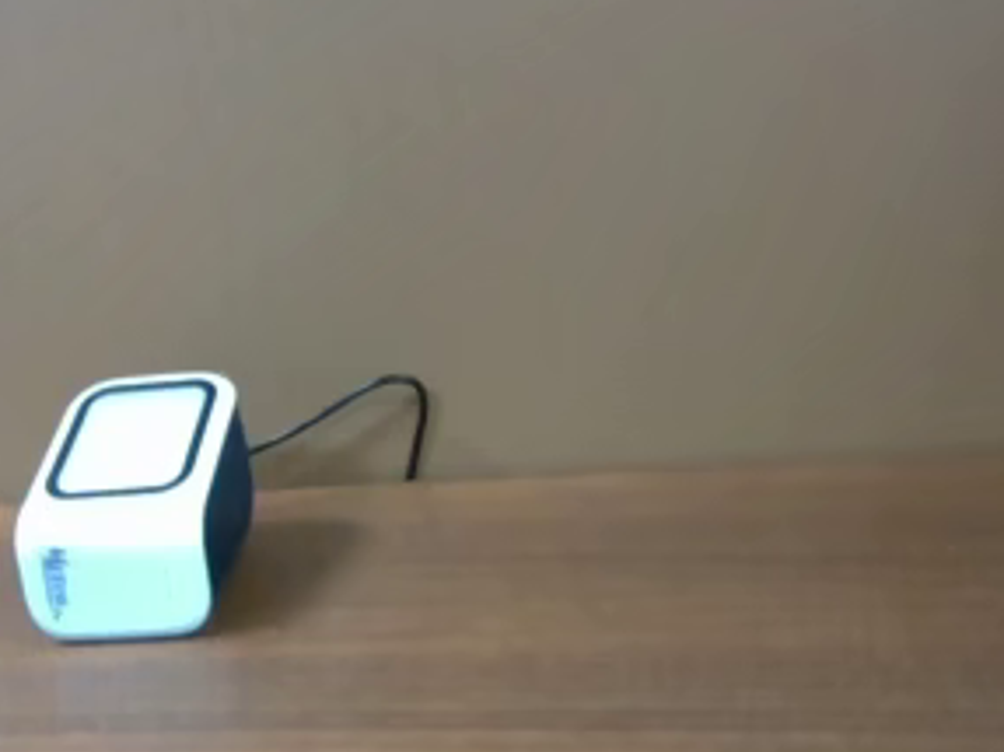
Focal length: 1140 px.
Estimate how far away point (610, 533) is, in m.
0.555
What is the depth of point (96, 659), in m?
0.503
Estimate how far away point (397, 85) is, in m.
0.553
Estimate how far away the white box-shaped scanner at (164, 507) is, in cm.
52.0
